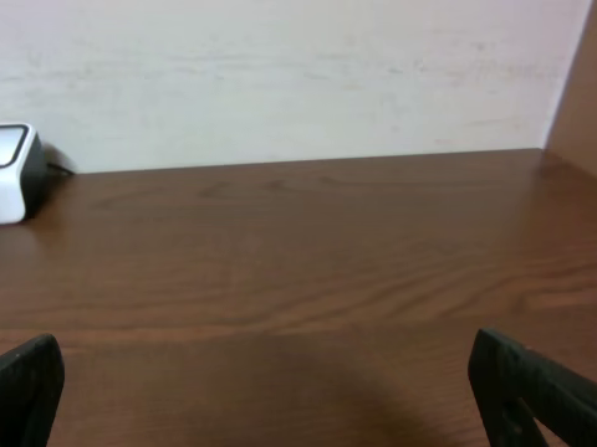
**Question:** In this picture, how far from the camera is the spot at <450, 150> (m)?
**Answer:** 0.667 m

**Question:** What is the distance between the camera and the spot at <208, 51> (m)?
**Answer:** 0.521 m

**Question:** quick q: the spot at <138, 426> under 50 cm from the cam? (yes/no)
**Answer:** yes

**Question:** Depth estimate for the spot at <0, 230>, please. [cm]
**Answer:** 43.1 cm

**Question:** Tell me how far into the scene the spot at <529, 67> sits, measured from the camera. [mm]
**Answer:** 623 mm

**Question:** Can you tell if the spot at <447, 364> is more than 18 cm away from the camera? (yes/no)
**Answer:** yes

